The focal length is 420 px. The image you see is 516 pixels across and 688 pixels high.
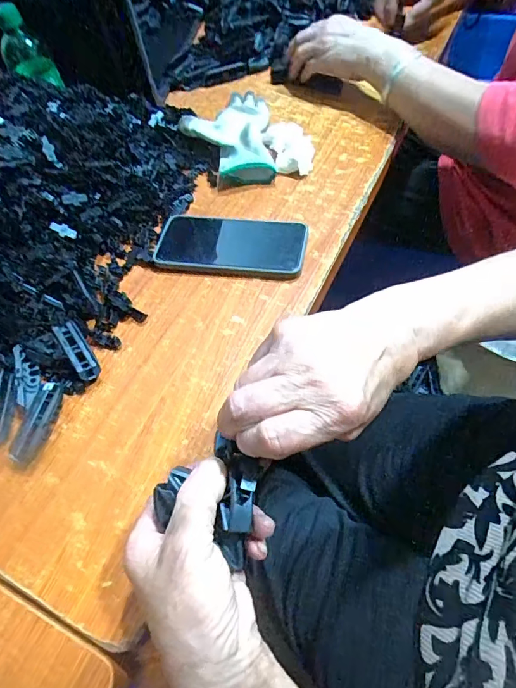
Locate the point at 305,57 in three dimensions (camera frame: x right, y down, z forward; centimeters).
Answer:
(7.1, -42.5, 62.4)

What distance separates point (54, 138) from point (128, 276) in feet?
0.584

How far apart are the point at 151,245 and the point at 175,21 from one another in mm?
612

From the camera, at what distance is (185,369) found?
39.4 centimetres

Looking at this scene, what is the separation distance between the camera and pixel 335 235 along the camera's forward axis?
1.555 ft

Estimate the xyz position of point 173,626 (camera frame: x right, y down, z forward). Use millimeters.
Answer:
(-44, 145, 216)

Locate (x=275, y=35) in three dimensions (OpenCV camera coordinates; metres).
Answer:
(0.028, -0.503, 0.685)

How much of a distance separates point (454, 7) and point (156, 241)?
730 mm

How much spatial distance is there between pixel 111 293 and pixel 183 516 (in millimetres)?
274

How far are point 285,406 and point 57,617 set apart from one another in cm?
23.1

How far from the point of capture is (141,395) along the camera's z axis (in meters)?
0.385

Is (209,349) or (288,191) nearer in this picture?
(209,349)

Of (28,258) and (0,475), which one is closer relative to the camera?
(0,475)

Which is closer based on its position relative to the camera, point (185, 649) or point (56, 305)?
point (185, 649)

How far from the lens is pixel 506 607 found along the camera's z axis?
23.0cm

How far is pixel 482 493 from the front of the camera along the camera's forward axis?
34.4cm

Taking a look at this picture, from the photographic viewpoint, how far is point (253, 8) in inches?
28.39

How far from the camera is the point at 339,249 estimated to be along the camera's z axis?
463mm

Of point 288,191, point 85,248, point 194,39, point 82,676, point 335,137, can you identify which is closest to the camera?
point 82,676

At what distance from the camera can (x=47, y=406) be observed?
14.79 inches

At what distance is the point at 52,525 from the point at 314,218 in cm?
40.1

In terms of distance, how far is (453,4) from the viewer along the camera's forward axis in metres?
0.752

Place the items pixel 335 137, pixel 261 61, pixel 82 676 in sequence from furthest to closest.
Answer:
1. pixel 261 61
2. pixel 335 137
3. pixel 82 676
